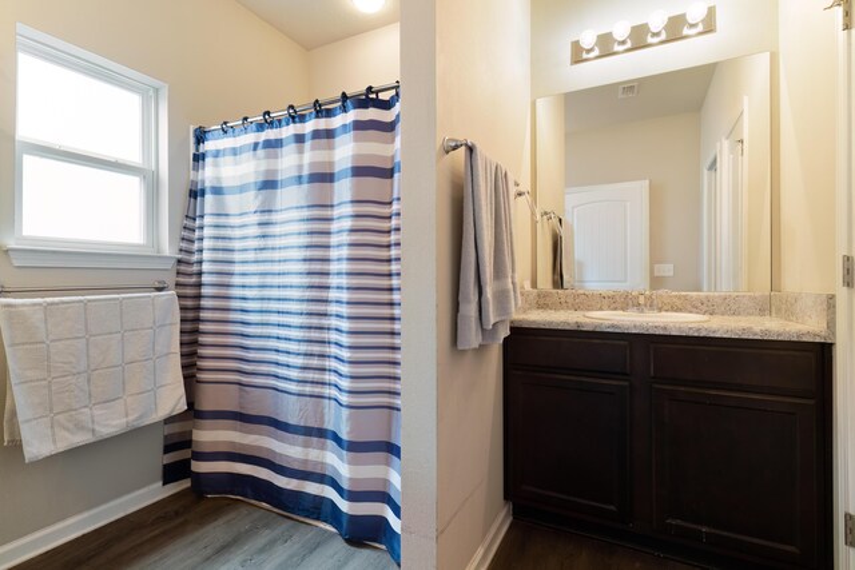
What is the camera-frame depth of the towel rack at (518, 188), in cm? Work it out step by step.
Edges: (444, 138), (547, 212)
Actual size parallel to the image plane ≈ 40.5 cm
Size in pixels = √((547 − 444)² + (212 − 138)²) = 127 px
Focal length ≈ 400 px
Depth = focal length × actual size ÷ size in pixels = 400 × 40.5 ÷ 127 = 127.6 cm
